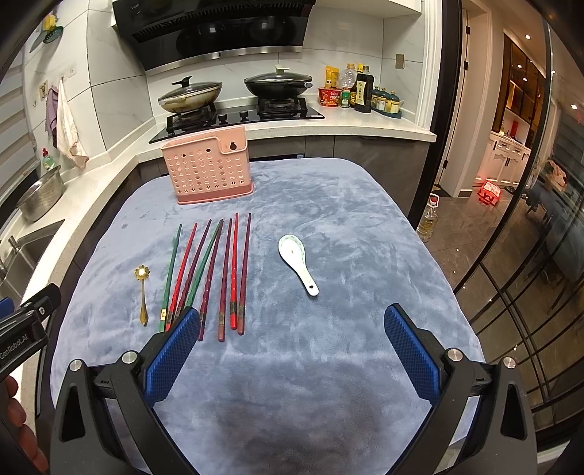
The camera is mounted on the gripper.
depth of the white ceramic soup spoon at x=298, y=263 approximately 13.5 inches
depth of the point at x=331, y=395 approximately 8.3 inches
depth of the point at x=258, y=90 approximately 33.8 inches
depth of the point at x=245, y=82 approximately 34.1 inches
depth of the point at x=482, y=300 approximately 43.1 inches
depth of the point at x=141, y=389 approximately 2.0 inches
